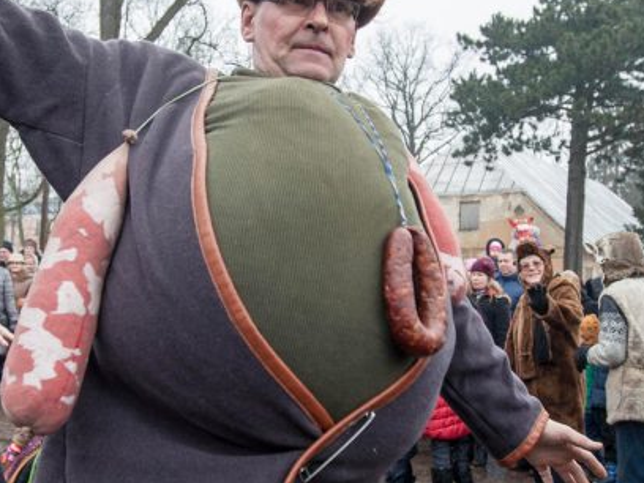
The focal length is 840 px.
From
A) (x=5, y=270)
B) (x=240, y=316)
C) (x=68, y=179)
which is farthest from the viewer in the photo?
(x=5, y=270)

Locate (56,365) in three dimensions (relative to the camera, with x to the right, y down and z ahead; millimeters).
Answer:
(-397, 185, 1219)

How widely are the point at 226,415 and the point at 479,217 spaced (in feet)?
137

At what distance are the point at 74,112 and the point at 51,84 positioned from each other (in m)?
0.06

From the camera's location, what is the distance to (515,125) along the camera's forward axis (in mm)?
22999

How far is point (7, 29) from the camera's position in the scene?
1.31 meters

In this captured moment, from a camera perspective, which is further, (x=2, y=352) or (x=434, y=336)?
(x=2, y=352)

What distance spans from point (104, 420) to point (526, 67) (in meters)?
22.5

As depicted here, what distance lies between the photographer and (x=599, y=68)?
21557 millimetres

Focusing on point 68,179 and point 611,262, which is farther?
point 611,262

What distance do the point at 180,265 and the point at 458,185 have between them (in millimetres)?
42874

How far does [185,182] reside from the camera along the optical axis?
1.26m

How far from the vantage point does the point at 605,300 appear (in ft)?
17.8

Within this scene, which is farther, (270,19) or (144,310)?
(270,19)

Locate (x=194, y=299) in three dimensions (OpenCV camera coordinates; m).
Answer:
(-0.18, 0.08, 1.20)

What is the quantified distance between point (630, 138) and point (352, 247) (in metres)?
22.8

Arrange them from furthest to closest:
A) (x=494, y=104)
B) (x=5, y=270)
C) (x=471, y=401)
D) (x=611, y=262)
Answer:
(x=494, y=104), (x=5, y=270), (x=611, y=262), (x=471, y=401)

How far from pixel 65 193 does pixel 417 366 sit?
71 cm

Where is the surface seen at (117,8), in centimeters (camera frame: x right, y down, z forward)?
(-378, -430, 1521)

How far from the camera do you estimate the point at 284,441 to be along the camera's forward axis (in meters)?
1.25

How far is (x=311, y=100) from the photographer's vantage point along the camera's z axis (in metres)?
1.38

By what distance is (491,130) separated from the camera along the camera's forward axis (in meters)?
23.1

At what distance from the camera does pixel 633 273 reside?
5454 millimetres
